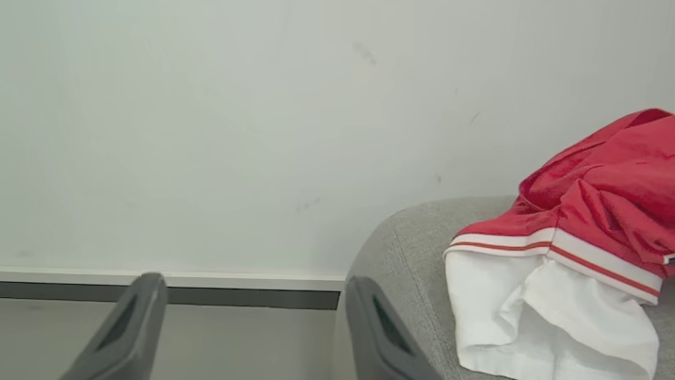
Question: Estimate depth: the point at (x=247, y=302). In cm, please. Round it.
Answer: 80

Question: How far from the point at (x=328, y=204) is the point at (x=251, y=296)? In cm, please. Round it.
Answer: 22

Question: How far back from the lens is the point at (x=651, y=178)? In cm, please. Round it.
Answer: 31

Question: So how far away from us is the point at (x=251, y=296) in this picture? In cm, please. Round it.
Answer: 79

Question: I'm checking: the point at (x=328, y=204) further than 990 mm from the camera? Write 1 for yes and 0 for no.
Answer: 0

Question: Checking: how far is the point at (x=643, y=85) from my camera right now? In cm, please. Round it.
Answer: 70

